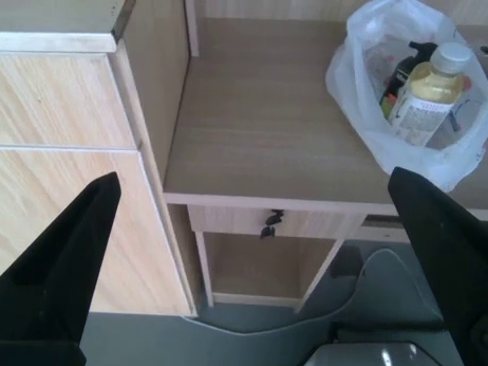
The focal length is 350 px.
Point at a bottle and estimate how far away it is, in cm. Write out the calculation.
Location: (430, 91)
Endpoints: (409, 77), (454, 104)
Span in pixels = sqrt((454 - 409)**2 + (104 - 77)**2) = 52 px
Real span ~ 6.3 cm
Distance from the camera = focal length * real span / span in pixels = 350 * 6.3 / 52 = 42.4 cm
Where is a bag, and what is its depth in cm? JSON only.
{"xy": [391, 22], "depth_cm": 59.9}
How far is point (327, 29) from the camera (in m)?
0.742
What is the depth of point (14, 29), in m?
0.299
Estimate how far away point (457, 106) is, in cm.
50.7
